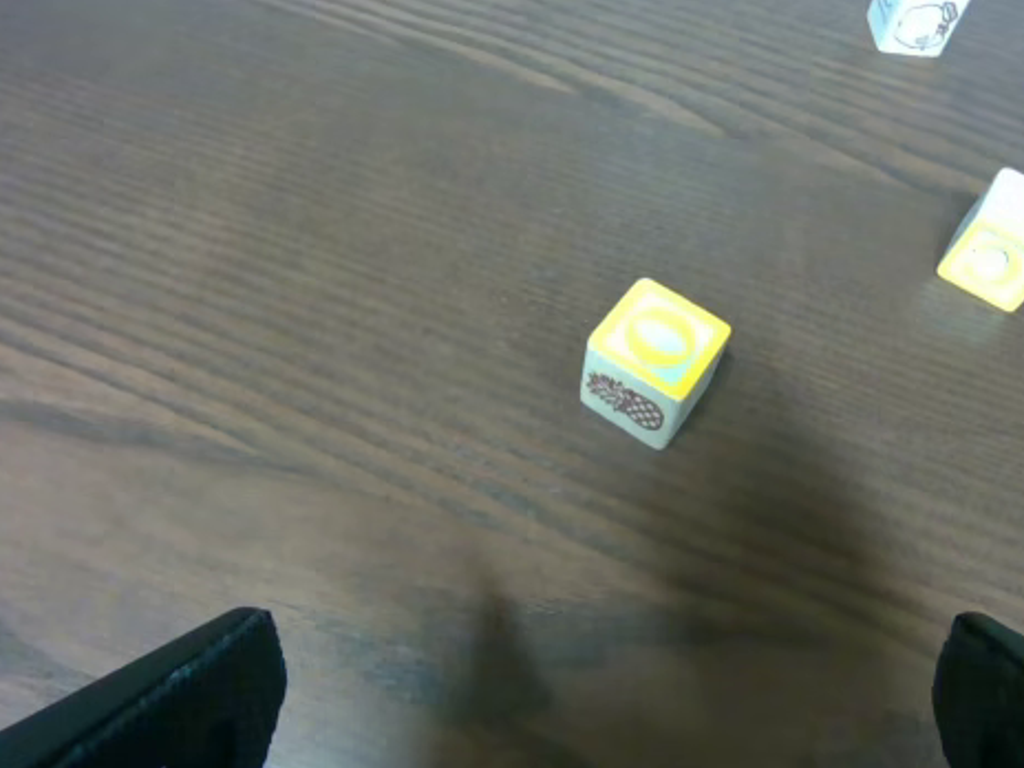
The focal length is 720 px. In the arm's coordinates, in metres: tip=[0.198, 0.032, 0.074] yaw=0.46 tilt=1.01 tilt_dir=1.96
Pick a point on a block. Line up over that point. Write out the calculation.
Block: pixel (658, 338)
Spot straight below the gripper: (559, 728)
Offset right in the image: about 0.021 m
Offset up in the image: about 0.092 m
Image right, in the arm's axes = (cos(yaw), sin(yaw)) = (cos(0.46), sin(0.46)) = (0.896, 0.444)
Image up, in the arm's axes = (-sin(yaw), cos(yaw)) = (-0.444, 0.896)
Move = offset right * image right + offset up * image up = 0.021 * (0.896, 0.444) + 0.092 * (-0.444, 0.896) = (-0.022, 0.092) m
Target = tip + move = (0.198, 0.032) + (-0.022, 0.092) = (0.176, 0.124) m
Distance to move = sqrt((-0.022)^2 + 0.092^2) = 0.095 m
Lined up already (within 0.02 m)? 0.095 >= 0.02, so no
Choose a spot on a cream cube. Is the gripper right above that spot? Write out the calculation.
Cream cube: pixel (899, 34)
Spot straight below the gripper: (559, 728)
Offset right in the image: about 0.140 m
Offset up in the image: about 0.282 m
Image right, in the arm's axes = (cos(yaw), sin(yaw)) = (cos(0.46), sin(0.46)) = (0.896, 0.444)
Image up, in the arm's axes = (-sin(yaw), cos(yaw)) = (-0.444, 0.896)
Move = offset right * image right + offset up * image up = 0.140 * (0.896, 0.444) + 0.282 * (-0.444, 0.896) = (0.000, 0.315) m
Target = tip + move = (0.198, 0.032) + (0.000, 0.315) = (0.198, 0.347) m
Distance to move = sqrt(0.000^2 + 0.315^2) = 0.315 m
Lined up (within 0.02 m)? 0.315 >= 0.02, so no
